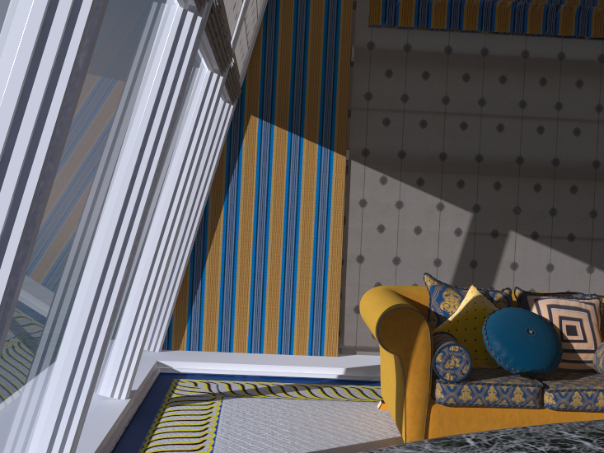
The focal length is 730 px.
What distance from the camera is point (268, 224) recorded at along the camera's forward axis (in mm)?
6122

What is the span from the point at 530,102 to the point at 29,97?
211 inches

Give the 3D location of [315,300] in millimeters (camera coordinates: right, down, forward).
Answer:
(111, 620, 6167)

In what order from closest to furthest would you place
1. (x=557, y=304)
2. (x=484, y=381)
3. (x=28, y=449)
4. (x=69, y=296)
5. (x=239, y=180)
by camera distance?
1. (x=484, y=381)
2. (x=557, y=304)
3. (x=239, y=180)
4. (x=28, y=449)
5. (x=69, y=296)

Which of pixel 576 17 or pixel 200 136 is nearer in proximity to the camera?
pixel 200 136

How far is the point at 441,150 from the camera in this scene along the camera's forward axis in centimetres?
620

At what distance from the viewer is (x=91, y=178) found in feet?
71.0

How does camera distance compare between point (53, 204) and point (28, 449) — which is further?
point (53, 204)

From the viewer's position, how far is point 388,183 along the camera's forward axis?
619 cm

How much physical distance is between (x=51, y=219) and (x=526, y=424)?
63.5 ft

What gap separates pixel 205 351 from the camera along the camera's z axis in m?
6.14

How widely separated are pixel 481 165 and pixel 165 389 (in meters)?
3.17

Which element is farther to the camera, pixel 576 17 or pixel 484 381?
pixel 576 17

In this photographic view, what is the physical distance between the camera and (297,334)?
6.17 m

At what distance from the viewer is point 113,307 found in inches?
121

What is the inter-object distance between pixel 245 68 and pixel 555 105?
8.71 feet

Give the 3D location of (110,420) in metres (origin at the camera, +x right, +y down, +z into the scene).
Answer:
(-1.09, 1.10, 4.17)

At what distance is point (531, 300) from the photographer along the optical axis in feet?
15.1

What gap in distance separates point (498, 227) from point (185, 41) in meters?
3.94

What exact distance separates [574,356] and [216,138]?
10.4 feet

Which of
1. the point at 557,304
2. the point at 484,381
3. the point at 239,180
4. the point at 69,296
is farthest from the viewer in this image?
the point at 69,296

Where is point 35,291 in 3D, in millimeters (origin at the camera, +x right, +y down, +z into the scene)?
(-7748, 1883, 21207)

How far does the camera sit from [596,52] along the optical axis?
6.23 metres
